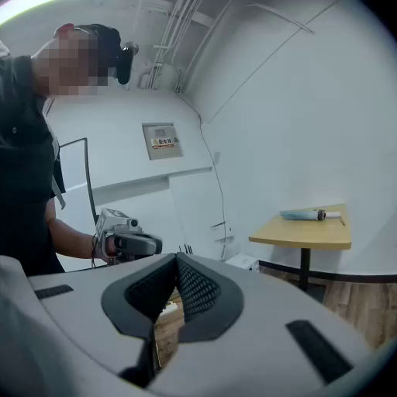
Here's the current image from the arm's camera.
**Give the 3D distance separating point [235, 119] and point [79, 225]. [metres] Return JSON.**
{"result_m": 2.03}

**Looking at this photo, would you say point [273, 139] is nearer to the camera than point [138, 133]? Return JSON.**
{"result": true}

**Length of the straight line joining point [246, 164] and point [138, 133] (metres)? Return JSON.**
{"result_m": 1.37}

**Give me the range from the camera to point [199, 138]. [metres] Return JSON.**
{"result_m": 1.62}

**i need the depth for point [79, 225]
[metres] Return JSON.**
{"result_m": 0.74}

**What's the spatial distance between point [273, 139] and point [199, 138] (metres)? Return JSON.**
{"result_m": 1.00}

